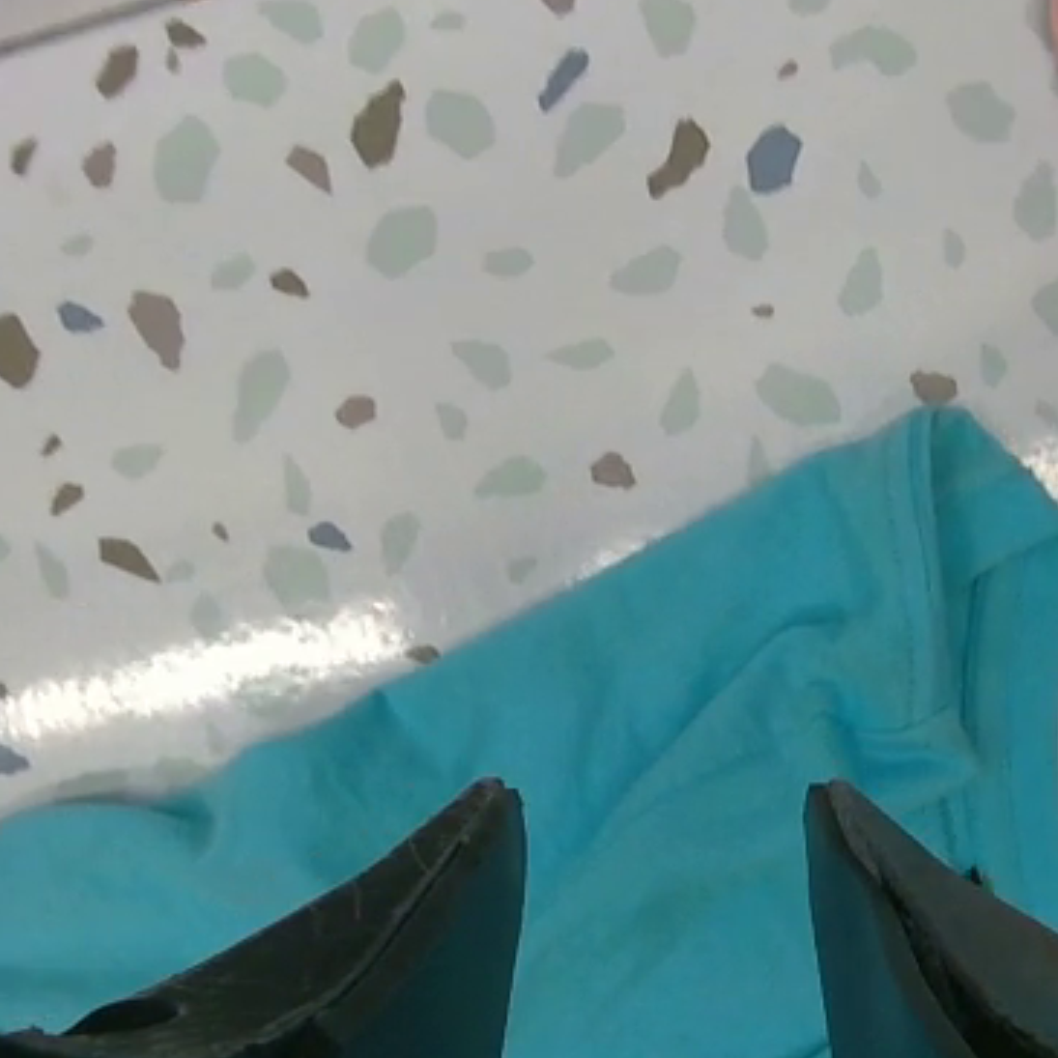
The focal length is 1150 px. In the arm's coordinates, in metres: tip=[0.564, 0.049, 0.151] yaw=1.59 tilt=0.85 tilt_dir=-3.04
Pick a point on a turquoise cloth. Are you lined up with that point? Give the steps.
Turquoise cloth: pixel (856, 621)
Where the gripper would land, going straight down: (714, 726)
Error right in the picture: about 0.033 m
Error up in the picture: about 0.025 m
Picture right, in the arm's axes = (cos(yaw), sin(yaw)) = (cos(1.59), sin(1.59)) = (-0.019, 1.000)
Picture up, in the arm's axes = (-sin(yaw), cos(yaw)) = (-1.000, -0.019)
Move = error right * picture right + error up * picture up = 0.033 * (-0.019, 1.000) + 0.025 * (-1.000, -0.019) = (-0.026, 0.033) m
Goal = tip + move = (0.564, 0.049) + (-0.026, 0.033) = (0.538, 0.082) m
Length of the move = sqrt((-0.026)^2 + 0.033^2) = 0.042 m
Lined up (within 0.02 m)? 0.042 >= 0.02, so no
